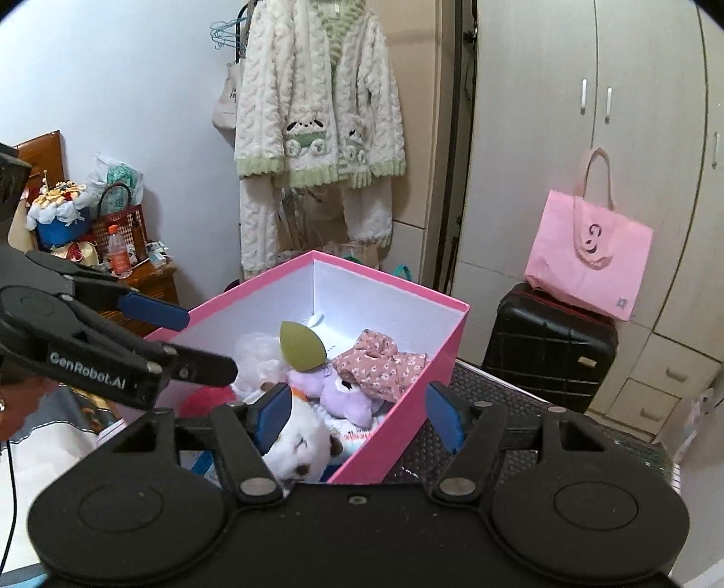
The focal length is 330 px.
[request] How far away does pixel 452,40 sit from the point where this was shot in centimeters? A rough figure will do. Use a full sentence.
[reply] The estimated depth of pixel 452,40 from the camera is 86 centimeters.
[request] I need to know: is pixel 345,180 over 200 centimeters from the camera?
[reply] No
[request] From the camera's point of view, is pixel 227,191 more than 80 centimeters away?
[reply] Yes
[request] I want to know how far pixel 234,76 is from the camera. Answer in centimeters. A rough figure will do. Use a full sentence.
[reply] The camera depth at pixel 234,76 is 102 centimeters.
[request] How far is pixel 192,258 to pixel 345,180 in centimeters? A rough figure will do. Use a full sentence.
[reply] The estimated distance from pixel 345,180 to pixel 192,258 is 82 centimeters.
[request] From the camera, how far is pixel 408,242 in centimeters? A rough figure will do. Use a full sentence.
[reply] From the viewpoint of this photo, pixel 408,242 is 126 centimeters away.
